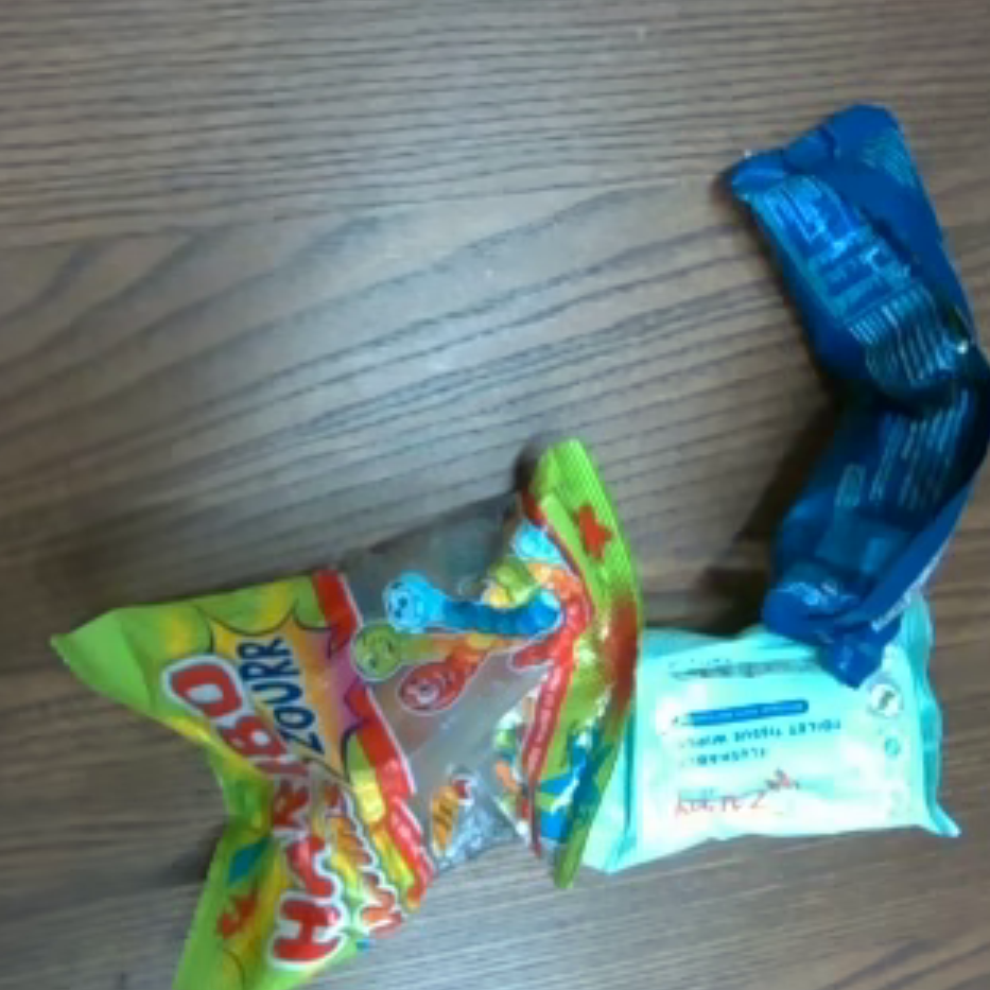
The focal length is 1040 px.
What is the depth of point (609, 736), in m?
0.32
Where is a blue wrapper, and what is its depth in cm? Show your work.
Position in the image: (835, 195)
Opposite edges: (853, 110), (895, 630)
Size in pixels = √((895 − 853)² + (630 − 110)²) = 522 px
True size ≈ 16.7 cm
Depth = focal length × true size / size in pixels = 1040 × 16.7 / 522 = 33.3 cm
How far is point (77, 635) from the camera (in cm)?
28.7
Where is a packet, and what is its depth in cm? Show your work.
Position in the image: (771, 752)
Opposite edges: (748, 633), (769, 832)
Size in pixels = √((769 − 748)² + (832 − 633)²) = 200 px
True size ≈ 6.5 cm
Depth = focal length × true size / size in pixels = 1040 × 6.5 / 200 = 33.8 cm
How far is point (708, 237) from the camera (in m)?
0.34
